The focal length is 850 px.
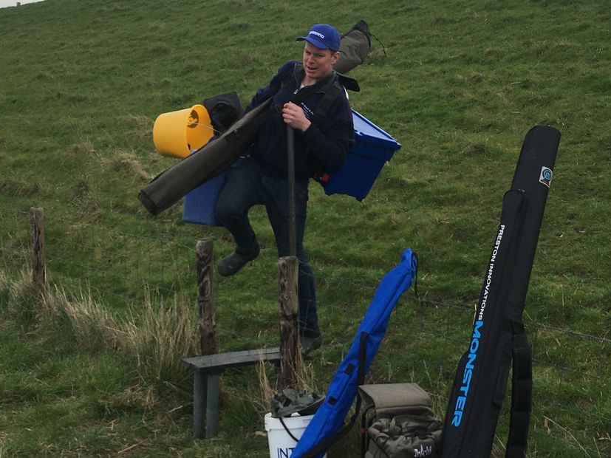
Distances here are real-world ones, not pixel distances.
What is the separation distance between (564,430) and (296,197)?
7.12 ft

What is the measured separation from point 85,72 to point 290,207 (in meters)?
17.5

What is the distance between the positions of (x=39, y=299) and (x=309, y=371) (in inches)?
112

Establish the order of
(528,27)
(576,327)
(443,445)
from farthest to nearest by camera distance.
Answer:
(528,27)
(576,327)
(443,445)

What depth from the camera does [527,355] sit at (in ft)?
12.1

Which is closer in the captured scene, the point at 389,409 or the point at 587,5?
the point at 389,409

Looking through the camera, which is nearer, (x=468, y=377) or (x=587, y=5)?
(x=468, y=377)

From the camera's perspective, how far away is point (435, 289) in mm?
7647

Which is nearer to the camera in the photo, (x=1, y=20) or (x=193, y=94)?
(x=193, y=94)

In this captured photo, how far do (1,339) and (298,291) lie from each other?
8.84 feet

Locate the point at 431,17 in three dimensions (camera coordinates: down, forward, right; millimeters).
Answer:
(-4674, 18646, 2772)

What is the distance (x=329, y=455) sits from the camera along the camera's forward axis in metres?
4.53

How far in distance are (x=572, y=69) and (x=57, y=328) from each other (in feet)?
31.2

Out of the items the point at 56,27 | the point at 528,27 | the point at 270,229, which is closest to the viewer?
the point at 270,229

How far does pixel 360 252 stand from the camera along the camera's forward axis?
891 centimetres

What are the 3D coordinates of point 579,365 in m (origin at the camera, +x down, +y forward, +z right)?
(0.94, 5.78, 1.89)

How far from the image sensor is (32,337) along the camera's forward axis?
682 centimetres

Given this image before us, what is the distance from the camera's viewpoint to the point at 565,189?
9.48 metres

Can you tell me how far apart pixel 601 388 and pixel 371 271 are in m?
3.29

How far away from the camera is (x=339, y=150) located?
5.23 meters

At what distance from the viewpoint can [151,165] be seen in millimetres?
13455

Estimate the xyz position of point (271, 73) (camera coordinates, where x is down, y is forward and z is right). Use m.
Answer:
(-3.15, 17.23, -0.69)

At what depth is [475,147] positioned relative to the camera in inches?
438
